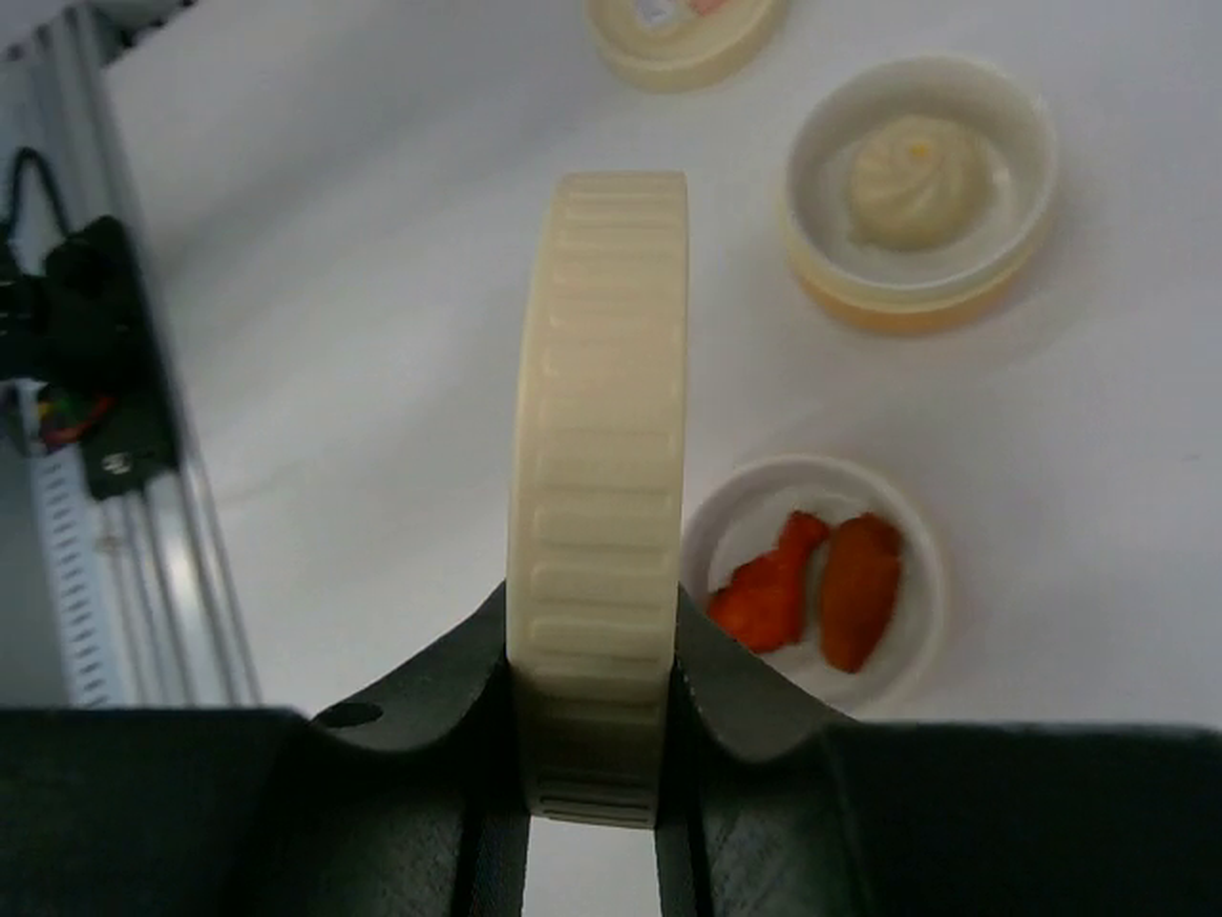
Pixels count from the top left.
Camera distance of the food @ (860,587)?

Maybe 31.3 cm.

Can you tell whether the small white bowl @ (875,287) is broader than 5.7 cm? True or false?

true

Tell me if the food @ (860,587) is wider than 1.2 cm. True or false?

true

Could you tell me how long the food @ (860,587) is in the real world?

6.7 cm.

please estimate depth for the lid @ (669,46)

Approximately 40.1 cm.

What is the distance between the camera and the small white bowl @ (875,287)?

Close to 31.1 cm.

